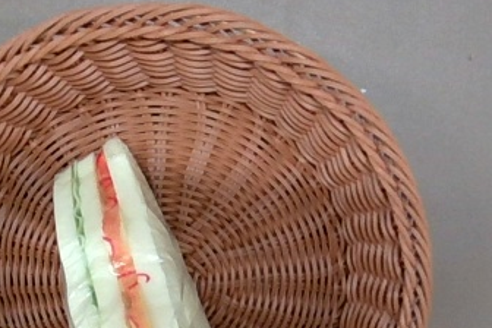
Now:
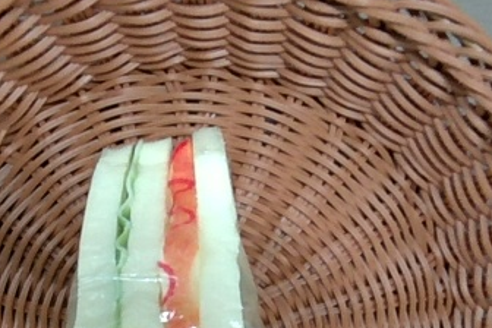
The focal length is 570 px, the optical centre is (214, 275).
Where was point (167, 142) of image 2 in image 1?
[91, 156]
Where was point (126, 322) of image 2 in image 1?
[94, 277]
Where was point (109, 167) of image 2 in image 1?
[61, 186]
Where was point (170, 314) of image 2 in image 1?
[117, 264]
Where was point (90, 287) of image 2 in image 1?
[69, 264]
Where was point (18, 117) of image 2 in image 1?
out of view
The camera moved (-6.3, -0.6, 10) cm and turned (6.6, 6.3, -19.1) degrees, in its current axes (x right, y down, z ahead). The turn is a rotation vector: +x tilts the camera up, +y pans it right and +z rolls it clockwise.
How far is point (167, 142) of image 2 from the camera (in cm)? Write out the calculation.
Match in image 1: (91, 156)
Lens distortion: small
Corrected for the turn = (91, 156) rotated by (-6.6, -6.3, 19.1) degrees = (64, 176)
Shift in x = 64 − 167 = -103 px
Pixels from centre = 64 − 214 = -150 px
Depth = (focal length × move right − pixels from centre × move ahead) ÷ shift = (570 × (-6.3) − (-150) × 10) ÷ (-103) = (-3591 − (-1500)) ÷ (-103) = -2091 ÷ (-103) = 20.3 cm
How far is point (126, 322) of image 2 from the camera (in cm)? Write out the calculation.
Match in image 1: (94, 277)
Lens distortion: small
Corrected for the turn = (94, 277) rotated by (-6.6, -6.3, 19.1) degrees = (23, 291)
Shift in x = 23 − 126 = -103 px
Pixels from centre = 23 − 214 = -191 px
Depth = (focal length × move right − pixels from centre × move ahead) ÷ shift = (570 × (-6.3) − (-191) × 10) ÷ (-103) = (-3591 − (-1910)) ÷ (-103) = -1681 ÷ (-103) = 16.3 cm
